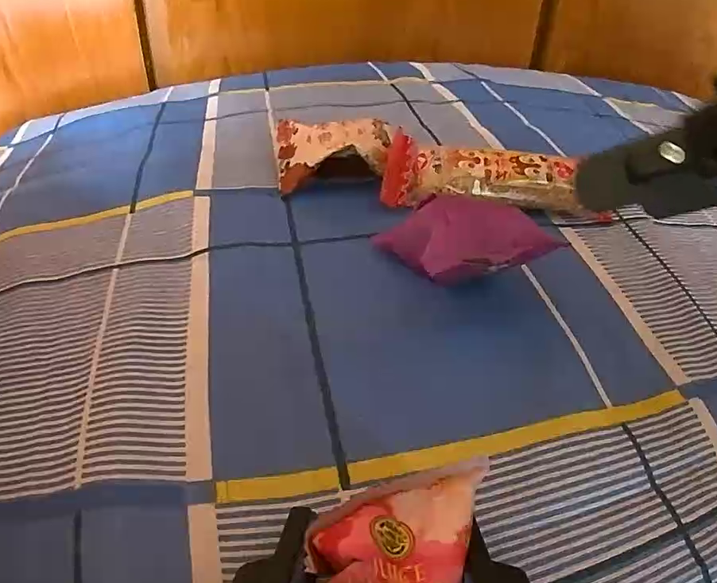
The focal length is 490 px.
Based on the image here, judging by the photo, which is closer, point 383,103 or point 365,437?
point 365,437

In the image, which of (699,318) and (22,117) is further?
(22,117)

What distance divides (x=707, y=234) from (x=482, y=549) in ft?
0.872

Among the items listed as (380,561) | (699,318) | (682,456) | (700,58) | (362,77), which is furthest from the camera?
(700,58)

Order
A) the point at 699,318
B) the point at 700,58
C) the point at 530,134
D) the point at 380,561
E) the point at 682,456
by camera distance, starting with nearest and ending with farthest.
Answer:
the point at 380,561 < the point at 682,456 < the point at 699,318 < the point at 530,134 < the point at 700,58

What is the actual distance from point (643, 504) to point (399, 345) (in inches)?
3.82

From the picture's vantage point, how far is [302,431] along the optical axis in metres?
0.140

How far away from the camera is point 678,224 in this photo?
9.83 inches

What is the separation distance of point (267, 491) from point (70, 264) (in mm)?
150

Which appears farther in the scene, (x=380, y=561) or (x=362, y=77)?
(x=362, y=77)

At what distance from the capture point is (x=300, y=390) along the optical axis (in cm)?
15.2

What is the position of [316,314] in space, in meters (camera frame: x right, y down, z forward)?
(-0.015, 0.008, 0.177)

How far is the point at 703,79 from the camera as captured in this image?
0.504m

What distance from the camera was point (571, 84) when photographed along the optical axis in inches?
16.82

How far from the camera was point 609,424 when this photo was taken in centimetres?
14.3

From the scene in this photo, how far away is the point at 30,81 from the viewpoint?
35.9 centimetres

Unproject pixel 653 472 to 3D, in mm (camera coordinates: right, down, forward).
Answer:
(95, 54, 128)

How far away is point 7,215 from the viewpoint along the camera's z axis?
0.235 meters

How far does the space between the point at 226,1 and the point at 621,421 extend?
0.438 metres

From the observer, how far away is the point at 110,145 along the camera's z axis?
290 mm

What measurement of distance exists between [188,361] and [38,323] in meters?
0.077

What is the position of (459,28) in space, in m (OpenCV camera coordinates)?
(0.095, -0.273, 0.438)
